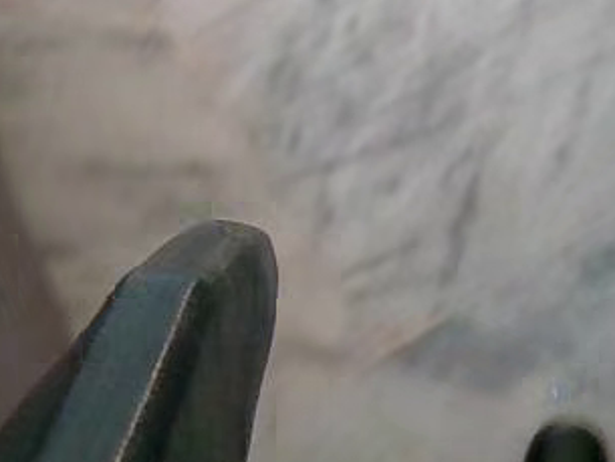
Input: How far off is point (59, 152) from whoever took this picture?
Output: Close to 75.3 centimeters.
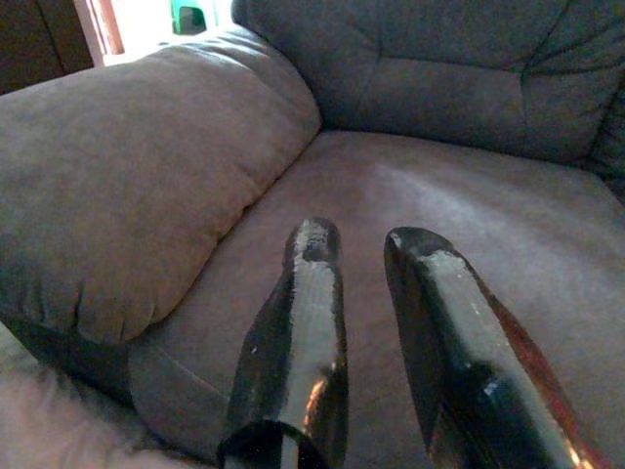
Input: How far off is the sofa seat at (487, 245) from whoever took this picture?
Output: Close to 44.0 centimeters.
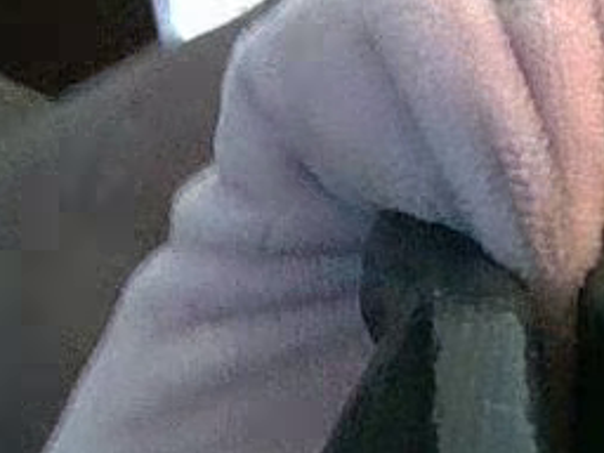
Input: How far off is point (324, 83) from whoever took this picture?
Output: Close to 9.8 centimeters.
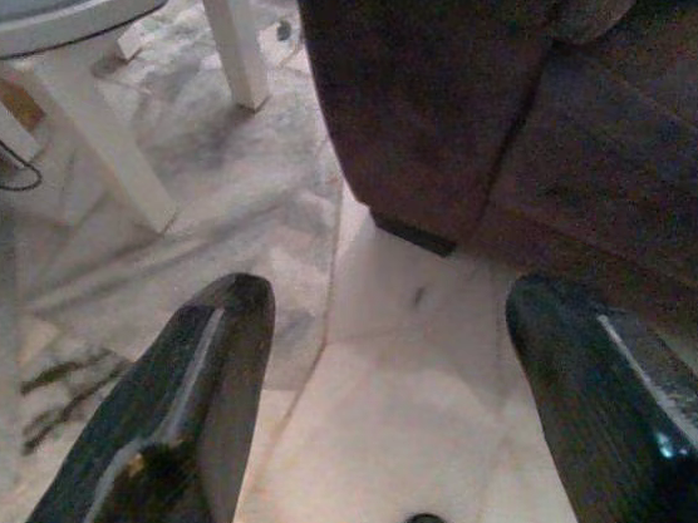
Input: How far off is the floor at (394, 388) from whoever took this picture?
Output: Close to 70.2 centimeters.
